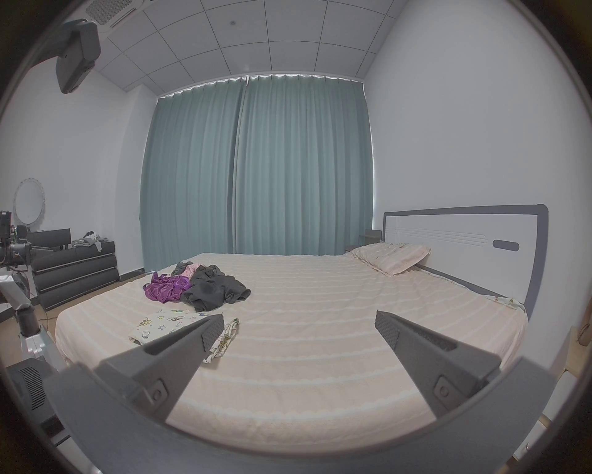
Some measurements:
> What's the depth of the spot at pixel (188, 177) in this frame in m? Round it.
1.8 meters
